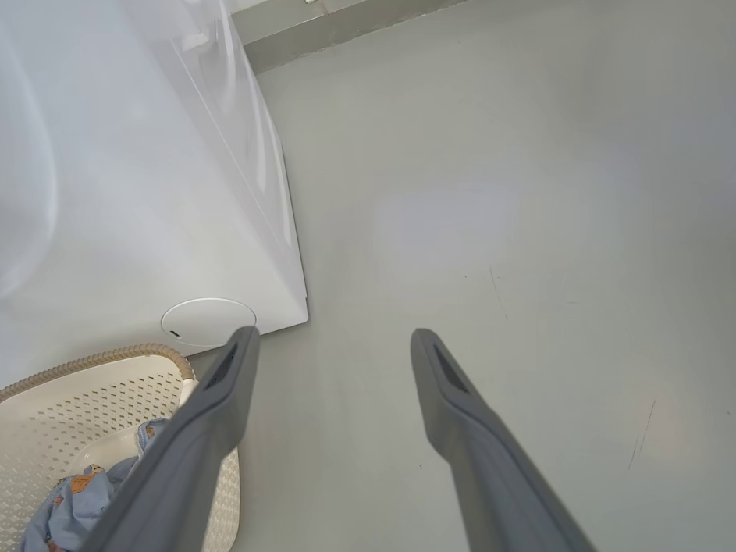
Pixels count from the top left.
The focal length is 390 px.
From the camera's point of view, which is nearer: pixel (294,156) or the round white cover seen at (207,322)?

The round white cover seen at (207,322).

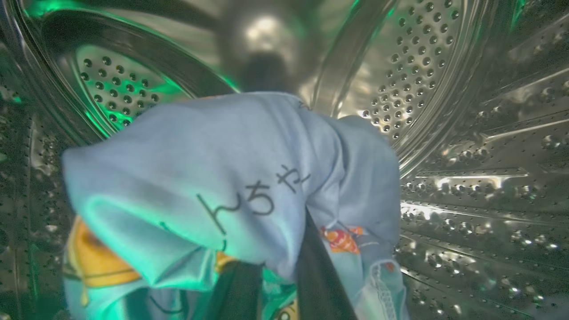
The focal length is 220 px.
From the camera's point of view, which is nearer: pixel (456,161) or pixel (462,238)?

Pixel (462,238).

